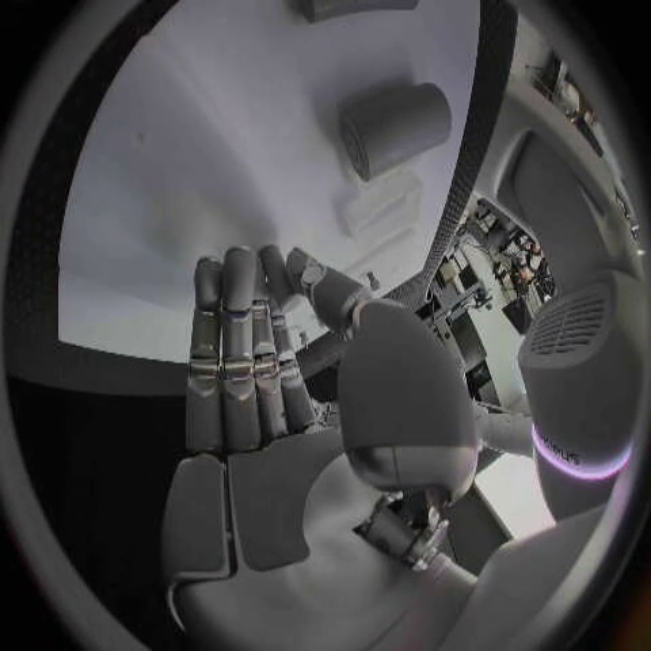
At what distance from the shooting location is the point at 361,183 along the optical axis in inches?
4.66

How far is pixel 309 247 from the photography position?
0.155 meters

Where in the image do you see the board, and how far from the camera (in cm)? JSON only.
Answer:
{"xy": [205, 163], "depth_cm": 6.5}

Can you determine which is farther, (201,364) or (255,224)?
(255,224)

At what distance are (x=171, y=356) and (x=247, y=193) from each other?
18.8 centimetres

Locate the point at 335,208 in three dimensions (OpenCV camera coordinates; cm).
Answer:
(1.2, -7.2, 13.0)

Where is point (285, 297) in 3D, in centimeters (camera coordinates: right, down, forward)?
(-2.1, -1.3, 11.0)

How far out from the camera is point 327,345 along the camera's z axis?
0.482 metres

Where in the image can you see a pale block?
(380, 209)

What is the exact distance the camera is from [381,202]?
134mm

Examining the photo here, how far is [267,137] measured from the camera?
7.1 cm

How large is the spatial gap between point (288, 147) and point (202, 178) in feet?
0.155

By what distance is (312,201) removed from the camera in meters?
0.117

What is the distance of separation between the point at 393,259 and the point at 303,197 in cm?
16.1

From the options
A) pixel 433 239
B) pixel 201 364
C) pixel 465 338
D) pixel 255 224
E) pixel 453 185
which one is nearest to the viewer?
pixel 201 364

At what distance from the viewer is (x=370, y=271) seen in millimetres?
227

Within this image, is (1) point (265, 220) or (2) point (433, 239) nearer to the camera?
(1) point (265, 220)

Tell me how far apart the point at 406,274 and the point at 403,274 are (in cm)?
1.2

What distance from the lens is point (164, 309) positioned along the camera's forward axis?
120 millimetres
